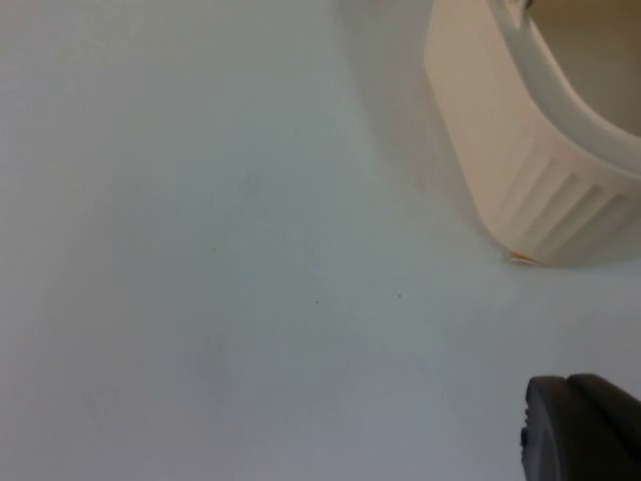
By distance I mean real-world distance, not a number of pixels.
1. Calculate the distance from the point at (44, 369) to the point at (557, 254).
approx. 0.313 m
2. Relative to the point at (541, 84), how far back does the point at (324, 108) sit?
approx. 0.156 m
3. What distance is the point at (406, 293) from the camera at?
approx. 0.391 m
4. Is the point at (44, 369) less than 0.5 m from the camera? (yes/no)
yes
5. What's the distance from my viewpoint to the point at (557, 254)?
approx. 0.381 m
